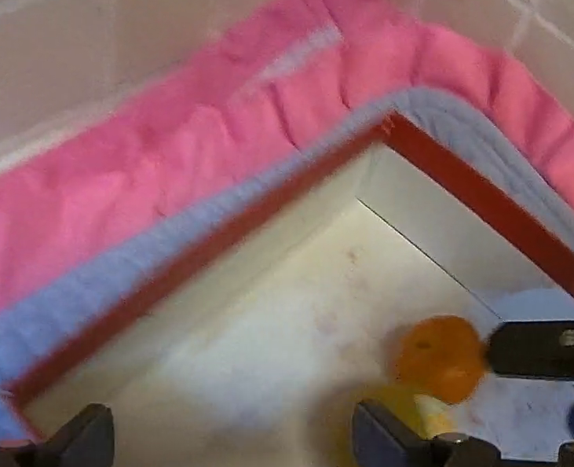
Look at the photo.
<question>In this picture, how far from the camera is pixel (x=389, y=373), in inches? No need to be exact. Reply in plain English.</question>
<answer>Pixel (x=389, y=373) is at a depth of 11 inches.</answer>
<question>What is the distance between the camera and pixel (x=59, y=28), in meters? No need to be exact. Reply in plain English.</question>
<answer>The depth of pixel (x=59, y=28) is 0.25 meters.</answer>
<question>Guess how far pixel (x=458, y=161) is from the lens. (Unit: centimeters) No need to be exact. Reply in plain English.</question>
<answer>The depth of pixel (x=458, y=161) is 27 centimeters.</answer>
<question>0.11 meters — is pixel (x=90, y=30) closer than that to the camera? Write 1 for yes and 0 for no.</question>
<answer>0</answer>
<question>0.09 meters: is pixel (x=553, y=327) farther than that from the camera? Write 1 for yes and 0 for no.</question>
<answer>1</answer>
